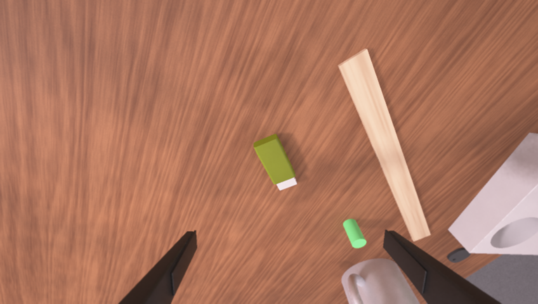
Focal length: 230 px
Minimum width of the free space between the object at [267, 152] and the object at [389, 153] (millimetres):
62
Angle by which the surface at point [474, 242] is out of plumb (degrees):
1
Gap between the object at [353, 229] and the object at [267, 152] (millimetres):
84
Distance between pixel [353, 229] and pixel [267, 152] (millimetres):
128
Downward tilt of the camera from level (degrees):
58
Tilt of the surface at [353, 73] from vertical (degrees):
90
